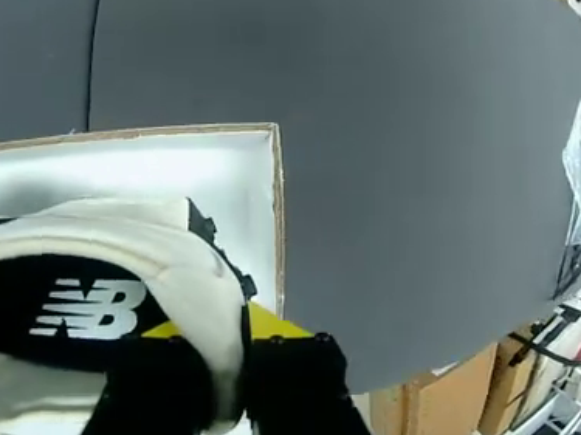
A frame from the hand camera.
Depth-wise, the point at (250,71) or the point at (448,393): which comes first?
point at (250,71)

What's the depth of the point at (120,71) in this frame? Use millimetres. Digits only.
249

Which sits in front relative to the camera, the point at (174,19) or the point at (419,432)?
point at (174,19)

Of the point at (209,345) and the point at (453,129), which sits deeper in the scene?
point at (453,129)

